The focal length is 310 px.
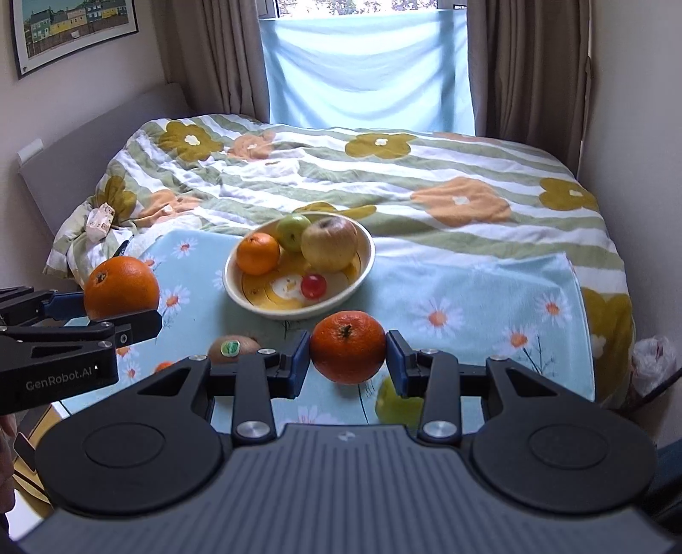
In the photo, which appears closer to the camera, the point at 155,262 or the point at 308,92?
the point at 155,262

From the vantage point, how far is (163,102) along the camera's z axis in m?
1.41

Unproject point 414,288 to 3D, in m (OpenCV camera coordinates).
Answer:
(0.088, 0.033, 0.394)

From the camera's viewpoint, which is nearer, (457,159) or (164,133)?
(457,159)

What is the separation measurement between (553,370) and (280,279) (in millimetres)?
357

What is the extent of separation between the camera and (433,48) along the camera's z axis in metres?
1.26

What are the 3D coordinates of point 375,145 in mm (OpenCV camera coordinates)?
(119, -447, 1169)

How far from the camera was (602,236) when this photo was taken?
0.62 m

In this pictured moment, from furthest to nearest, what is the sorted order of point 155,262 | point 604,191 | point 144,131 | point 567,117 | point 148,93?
point 148,93
point 144,131
point 567,117
point 604,191
point 155,262

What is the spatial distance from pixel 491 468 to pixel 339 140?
4.296 feet

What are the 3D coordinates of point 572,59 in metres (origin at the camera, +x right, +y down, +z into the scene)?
(0.974, -0.868, 0.878)

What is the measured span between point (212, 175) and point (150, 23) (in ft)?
3.96

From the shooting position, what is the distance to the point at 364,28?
1281 mm

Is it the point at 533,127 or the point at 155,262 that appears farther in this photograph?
the point at 533,127

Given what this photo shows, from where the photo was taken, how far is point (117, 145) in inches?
46.11

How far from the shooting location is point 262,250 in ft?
1.33

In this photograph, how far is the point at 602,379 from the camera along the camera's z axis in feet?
1.49

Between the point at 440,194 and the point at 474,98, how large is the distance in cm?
76.1

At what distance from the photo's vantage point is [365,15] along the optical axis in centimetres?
123.3

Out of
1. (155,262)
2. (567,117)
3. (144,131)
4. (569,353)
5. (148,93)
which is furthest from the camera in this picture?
(148,93)

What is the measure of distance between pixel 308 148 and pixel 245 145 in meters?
0.36

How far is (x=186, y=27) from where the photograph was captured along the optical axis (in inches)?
49.19

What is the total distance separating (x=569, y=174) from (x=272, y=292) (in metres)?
1.18
